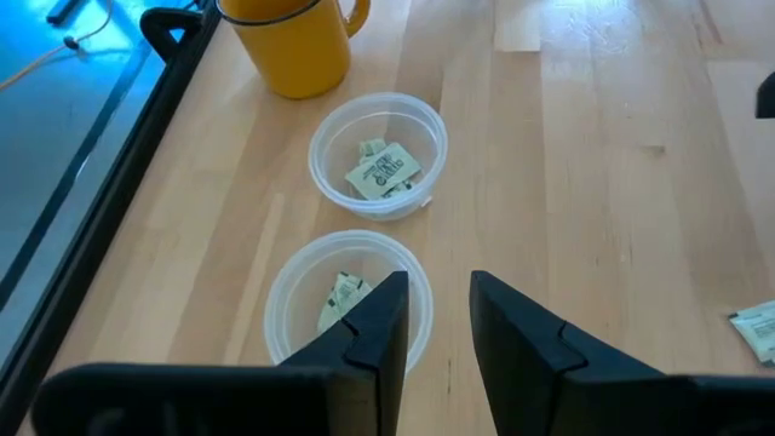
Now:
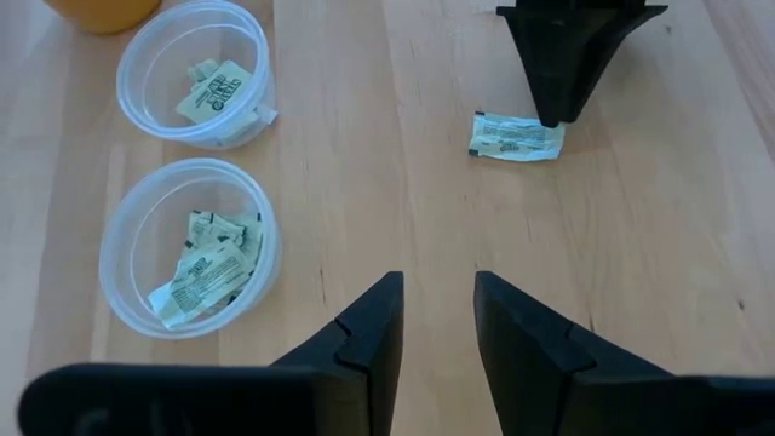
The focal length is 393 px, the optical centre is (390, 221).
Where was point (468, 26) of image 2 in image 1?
[627, 155]
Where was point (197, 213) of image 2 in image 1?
[345, 276]
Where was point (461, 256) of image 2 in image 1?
hidden
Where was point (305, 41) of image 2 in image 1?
[466, 138]
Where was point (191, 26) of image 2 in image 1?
[376, 110]
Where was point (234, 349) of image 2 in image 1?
hidden
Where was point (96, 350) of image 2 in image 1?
hidden
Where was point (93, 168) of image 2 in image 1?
[255, 210]
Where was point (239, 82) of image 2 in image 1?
[401, 164]
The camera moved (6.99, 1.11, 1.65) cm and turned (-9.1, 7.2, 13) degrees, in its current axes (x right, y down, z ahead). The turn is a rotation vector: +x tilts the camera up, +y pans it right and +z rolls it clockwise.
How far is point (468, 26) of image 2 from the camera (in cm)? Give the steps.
Match in image 1: (627, 155)
Lens distortion: small
Corrected for the turn = (627, 155) rotated by (9.1, -7.2, -13) degrees = (547, 49)
Shift in x = 547 − 468 = 79 px
Pixels from centre = 547 − 390 = 157 px
Depth = (focal length × move right − pixels from centre × move ahead) / shift = (393 × 6.99 − 157 × 1.65) / 79 = (2747.07 − 259.05) / 79 = 2488.02 / 79 = 31.5 cm
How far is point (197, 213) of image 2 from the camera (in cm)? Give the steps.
Match in image 1: (345, 276)
Lens distortion: small
Corrected for the turn = (345, 276) rotated by (9.1, -7.2, -13) degrees = (302, 229)
Shift in x = 302 − 197 = 105 px
Pixels from centre = 302 − 390 = -88 px
Depth = (focal length × move right − pixels from centre × move ahead) / shift = (393 × 6.99 − (-88) × 1.65) / 105 = (2747.07 − (-145.2)) / 105 = 2892.27 / 105 = 27.5 cm
